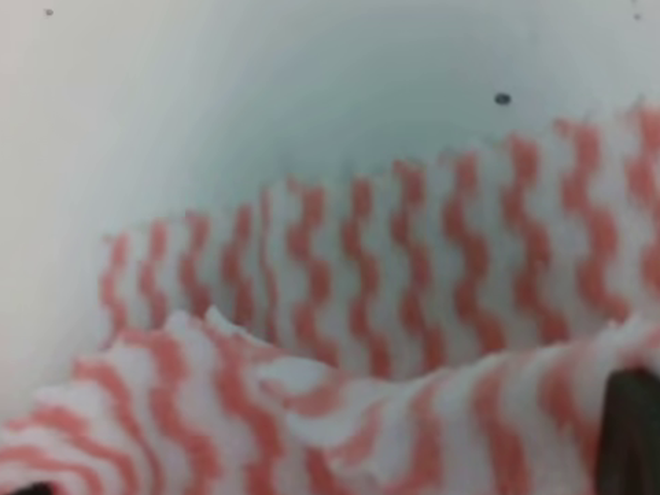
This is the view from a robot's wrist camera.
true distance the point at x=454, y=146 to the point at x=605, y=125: 4 cm
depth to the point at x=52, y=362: 25 cm
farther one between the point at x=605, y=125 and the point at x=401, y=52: The point at x=401, y=52
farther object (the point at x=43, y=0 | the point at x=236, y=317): The point at x=43, y=0
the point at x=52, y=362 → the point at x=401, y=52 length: 14 cm
